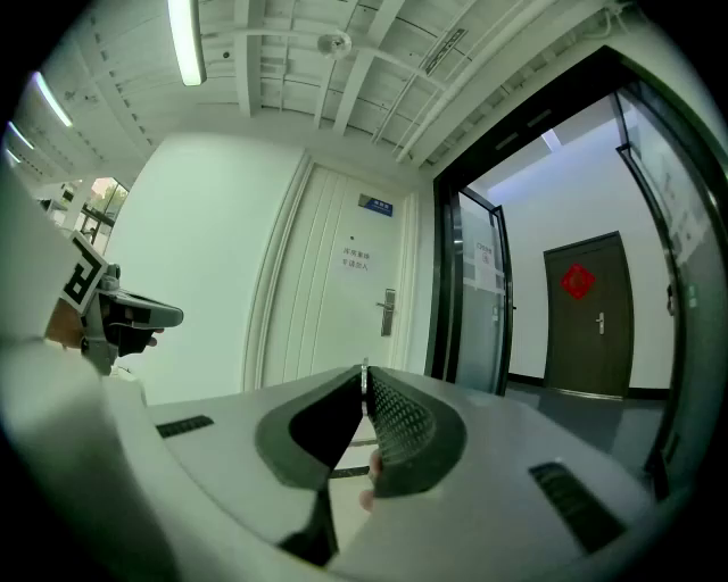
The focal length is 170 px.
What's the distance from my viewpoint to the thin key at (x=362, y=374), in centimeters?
10 cm
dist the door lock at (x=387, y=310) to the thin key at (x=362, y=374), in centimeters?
112 cm
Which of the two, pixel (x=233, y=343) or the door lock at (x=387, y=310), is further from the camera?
the door lock at (x=387, y=310)
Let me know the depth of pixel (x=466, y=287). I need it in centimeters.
124 cm
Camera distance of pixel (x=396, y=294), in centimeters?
125 cm
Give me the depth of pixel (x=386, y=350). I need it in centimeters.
116 cm
